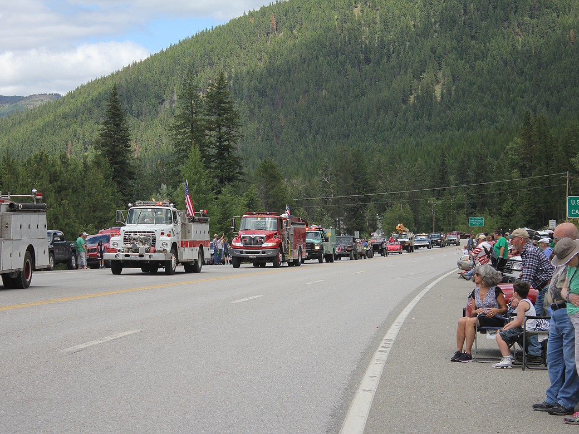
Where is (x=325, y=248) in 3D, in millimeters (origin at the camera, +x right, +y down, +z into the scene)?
(2634, 2313, 53334)

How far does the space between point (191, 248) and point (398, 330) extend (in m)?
19.3

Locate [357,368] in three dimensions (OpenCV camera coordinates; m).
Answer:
(0.88, 1.96, 9.57)

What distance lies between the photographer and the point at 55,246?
1493 inches

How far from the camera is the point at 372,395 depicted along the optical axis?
7.86 m

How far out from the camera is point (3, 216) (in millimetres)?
20123

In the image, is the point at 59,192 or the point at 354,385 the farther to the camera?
the point at 59,192

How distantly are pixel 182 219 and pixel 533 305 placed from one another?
852 inches

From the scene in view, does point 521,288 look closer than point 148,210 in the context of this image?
Yes

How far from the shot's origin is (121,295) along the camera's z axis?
1919 cm

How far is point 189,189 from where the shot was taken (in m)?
75.1

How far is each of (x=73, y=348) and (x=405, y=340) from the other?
17.6ft

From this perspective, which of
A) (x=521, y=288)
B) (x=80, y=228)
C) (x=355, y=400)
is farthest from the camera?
(x=80, y=228)

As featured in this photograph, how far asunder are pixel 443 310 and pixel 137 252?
48.8 ft

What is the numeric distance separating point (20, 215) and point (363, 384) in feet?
49.7

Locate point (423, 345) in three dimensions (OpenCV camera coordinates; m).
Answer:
(2.16, 2.06, 11.83)

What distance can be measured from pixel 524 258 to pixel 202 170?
68152 millimetres

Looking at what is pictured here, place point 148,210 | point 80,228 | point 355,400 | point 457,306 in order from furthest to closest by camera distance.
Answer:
point 80,228, point 148,210, point 457,306, point 355,400

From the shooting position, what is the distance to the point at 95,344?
35.3ft

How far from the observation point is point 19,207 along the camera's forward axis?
20.9 m

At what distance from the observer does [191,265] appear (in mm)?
33017

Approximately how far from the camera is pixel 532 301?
11.4 metres

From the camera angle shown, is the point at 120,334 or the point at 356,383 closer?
the point at 356,383
